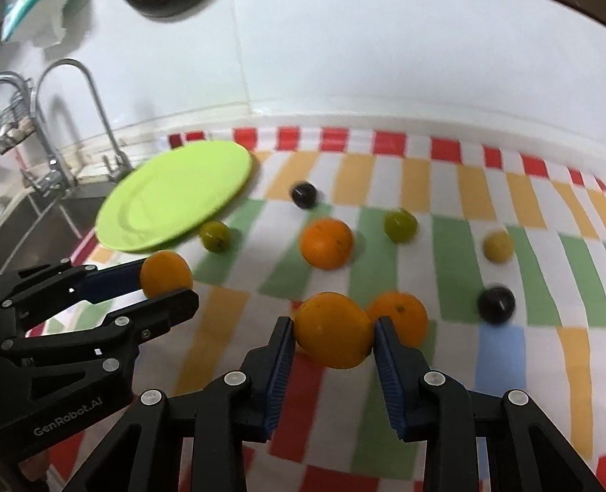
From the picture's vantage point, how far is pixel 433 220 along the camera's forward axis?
25.0 cm

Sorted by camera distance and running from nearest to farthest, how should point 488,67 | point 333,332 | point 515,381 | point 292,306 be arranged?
point 333,332
point 515,381
point 292,306
point 488,67

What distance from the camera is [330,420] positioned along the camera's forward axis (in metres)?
0.147

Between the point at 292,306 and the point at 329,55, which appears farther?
the point at 329,55

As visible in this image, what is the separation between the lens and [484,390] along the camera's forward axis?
138mm

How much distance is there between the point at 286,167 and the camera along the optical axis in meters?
0.349

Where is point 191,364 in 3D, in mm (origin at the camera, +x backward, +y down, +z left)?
(-184, 84, 82)

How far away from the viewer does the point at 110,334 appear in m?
0.096

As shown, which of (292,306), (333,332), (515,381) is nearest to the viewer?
(333,332)

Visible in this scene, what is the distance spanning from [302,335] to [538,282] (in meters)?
0.210

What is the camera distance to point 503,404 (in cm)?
5.5

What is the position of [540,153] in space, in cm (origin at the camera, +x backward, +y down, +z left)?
(-28.5, -13.2, -32.7)

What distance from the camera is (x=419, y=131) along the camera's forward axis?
33.4cm

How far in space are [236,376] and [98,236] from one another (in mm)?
311

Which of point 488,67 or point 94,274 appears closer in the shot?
point 94,274

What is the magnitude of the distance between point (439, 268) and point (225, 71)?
384 mm

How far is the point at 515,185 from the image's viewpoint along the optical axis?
0.271 m

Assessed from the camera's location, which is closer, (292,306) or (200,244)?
(292,306)

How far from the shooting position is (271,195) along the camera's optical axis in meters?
0.311

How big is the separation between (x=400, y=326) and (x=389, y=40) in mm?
325

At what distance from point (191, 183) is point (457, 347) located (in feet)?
1.134

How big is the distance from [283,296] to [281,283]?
0.042 feet

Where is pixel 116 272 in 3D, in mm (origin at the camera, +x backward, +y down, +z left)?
(-150, 16, 116)
